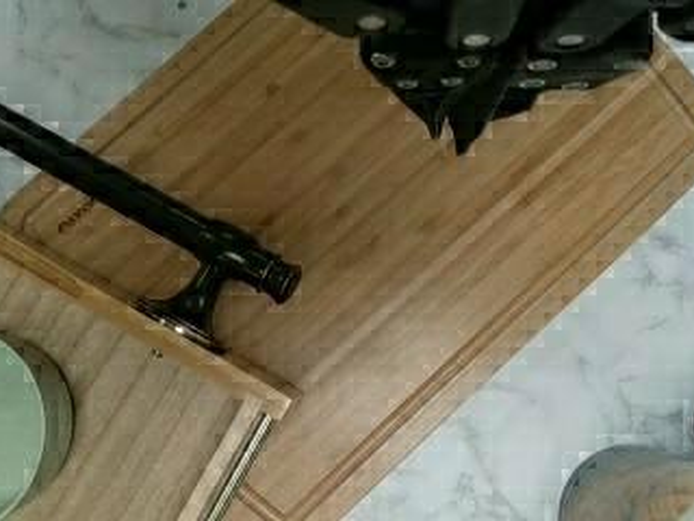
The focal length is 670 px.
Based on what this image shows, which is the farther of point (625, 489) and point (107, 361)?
point (107, 361)

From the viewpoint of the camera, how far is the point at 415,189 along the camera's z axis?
441 mm

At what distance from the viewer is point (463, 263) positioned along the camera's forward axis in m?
0.434

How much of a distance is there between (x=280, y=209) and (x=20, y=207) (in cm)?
17.2

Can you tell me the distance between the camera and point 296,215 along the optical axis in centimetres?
43.7

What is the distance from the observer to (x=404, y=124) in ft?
1.466

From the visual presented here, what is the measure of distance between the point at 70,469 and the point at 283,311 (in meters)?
0.158

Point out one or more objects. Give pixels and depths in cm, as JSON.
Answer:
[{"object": "cutting board", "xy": [458, 250], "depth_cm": 43.5}, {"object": "black bar handle", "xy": [90, 185], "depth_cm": 36.6}]

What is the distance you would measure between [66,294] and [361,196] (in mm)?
195

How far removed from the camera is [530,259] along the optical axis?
43.6 centimetres

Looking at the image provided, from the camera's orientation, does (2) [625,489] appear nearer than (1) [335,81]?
Yes

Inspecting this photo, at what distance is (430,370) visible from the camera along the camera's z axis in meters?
0.425

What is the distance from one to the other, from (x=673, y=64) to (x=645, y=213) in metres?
0.105

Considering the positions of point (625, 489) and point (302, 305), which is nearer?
point (625, 489)

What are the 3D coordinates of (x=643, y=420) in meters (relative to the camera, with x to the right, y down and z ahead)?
(0.183, 0.099, 0.426)

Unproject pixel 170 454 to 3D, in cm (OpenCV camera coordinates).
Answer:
(-10.6, 11.6, 39.8)

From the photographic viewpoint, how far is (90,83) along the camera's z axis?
45.3 cm

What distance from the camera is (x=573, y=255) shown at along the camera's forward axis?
43.7 centimetres
